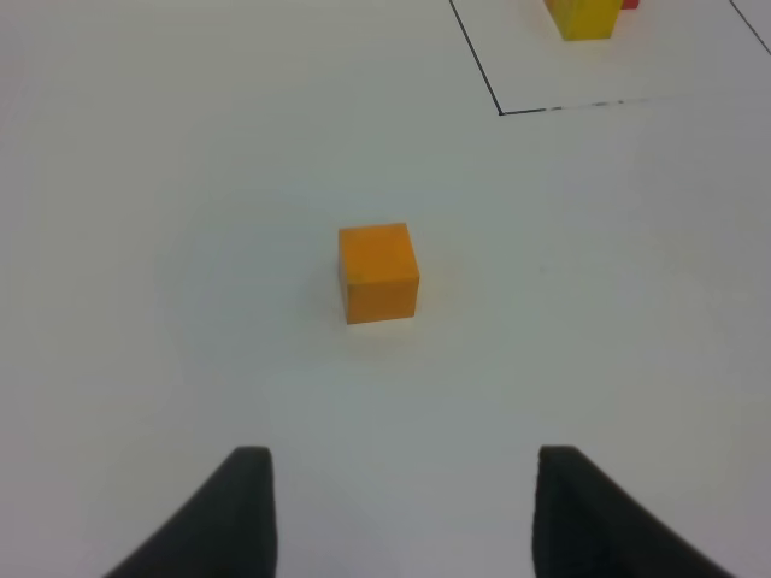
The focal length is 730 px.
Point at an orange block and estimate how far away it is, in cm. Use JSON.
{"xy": [378, 265], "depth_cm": 40.3}
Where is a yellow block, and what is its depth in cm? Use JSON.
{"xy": [580, 18], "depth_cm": 57.2}
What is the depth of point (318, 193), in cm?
48.1
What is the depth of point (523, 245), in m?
0.460
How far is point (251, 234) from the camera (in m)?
0.458
